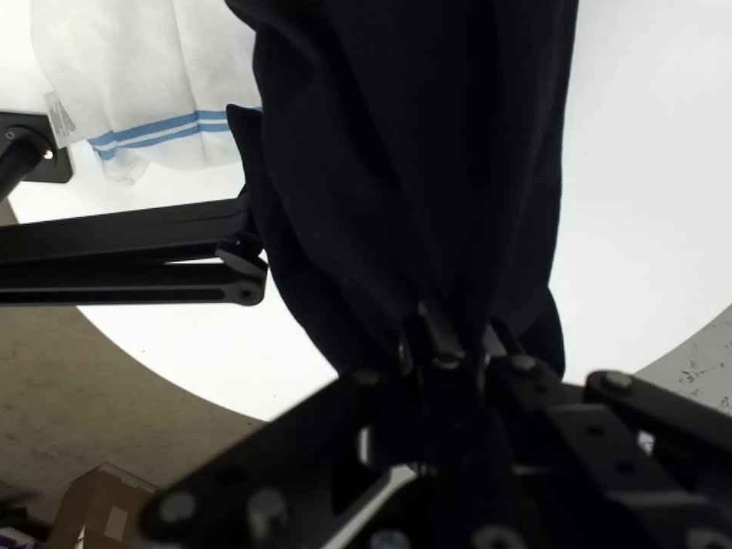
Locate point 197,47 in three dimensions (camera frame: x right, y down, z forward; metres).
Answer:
(-0.150, -0.201, 0.490)

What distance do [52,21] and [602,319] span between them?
706 mm

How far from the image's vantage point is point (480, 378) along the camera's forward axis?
0.433 feet

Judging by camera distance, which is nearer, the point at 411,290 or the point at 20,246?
the point at 411,290

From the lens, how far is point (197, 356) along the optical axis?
791mm

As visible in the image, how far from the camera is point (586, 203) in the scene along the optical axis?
0.637 metres

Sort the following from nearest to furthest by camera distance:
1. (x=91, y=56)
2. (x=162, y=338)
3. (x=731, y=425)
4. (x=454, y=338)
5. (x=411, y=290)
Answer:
(x=731, y=425), (x=454, y=338), (x=411, y=290), (x=91, y=56), (x=162, y=338)

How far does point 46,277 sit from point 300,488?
1.099ft

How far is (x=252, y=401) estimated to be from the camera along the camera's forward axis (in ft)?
2.835

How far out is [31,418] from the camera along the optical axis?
2258mm

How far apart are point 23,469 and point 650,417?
9.862 ft

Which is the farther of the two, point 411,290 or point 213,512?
point 411,290

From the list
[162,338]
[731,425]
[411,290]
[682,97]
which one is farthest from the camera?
[162,338]

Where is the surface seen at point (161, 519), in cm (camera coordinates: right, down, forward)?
(-3.0, 3.6, 8.0)

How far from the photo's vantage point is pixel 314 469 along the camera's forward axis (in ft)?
0.318

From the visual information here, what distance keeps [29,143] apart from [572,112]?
0.552m

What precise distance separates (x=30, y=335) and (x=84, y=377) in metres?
0.263

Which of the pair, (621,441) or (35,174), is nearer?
(621,441)

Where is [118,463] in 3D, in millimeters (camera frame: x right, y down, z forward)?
(-1121, 859, 2488)

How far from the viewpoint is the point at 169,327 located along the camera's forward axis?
0.749 meters

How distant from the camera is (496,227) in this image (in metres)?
0.154

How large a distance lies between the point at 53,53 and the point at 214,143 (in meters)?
0.157

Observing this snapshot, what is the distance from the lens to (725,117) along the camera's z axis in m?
0.570
